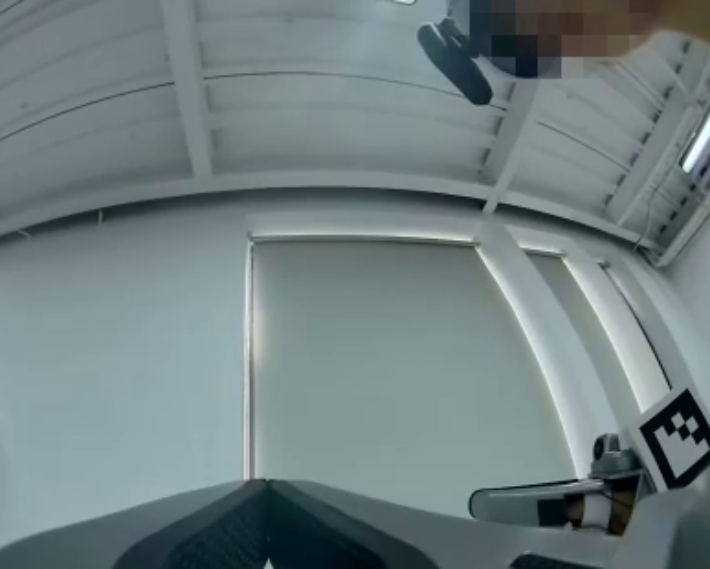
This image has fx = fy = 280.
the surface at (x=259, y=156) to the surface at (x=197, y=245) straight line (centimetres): 69.5
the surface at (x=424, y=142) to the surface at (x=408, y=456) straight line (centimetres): 181.0
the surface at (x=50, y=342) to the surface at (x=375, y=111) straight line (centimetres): 208.5
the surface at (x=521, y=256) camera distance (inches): 74.3
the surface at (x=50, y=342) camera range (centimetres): 70.8
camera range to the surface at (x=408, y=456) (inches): 37.7
